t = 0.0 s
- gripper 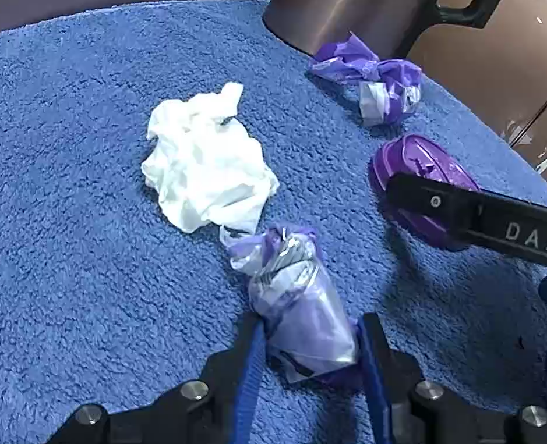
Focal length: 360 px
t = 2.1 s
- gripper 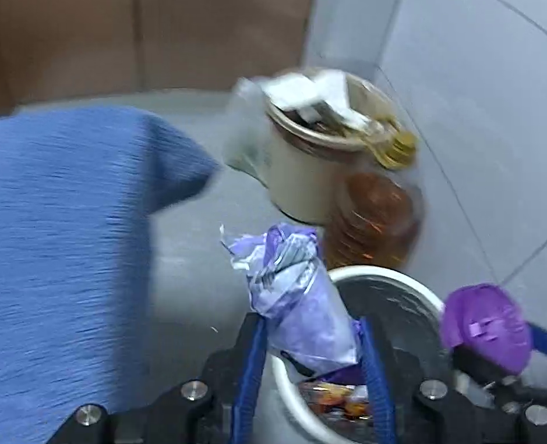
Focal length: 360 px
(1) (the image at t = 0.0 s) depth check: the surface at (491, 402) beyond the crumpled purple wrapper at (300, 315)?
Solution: Yep
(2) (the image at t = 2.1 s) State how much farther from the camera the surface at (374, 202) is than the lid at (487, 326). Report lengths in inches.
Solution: 16.3 inches
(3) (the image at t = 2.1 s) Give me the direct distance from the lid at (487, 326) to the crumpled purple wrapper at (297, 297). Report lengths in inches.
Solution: 6.8 inches
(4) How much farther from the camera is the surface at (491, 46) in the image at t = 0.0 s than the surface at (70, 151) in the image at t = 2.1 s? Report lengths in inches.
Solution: 19.6 inches
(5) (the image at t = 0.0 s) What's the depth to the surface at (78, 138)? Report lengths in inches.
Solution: 6.2 inches
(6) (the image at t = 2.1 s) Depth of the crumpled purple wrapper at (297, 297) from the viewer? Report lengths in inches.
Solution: 4.5 inches
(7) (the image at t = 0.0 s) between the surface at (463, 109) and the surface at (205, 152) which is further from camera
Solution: The surface at (463, 109)
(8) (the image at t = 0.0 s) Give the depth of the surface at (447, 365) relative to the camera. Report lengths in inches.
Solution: 5.5 inches
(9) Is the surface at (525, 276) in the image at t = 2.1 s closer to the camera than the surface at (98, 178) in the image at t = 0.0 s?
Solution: Nope
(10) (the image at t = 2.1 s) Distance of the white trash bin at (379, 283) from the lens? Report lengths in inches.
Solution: 18.4 inches
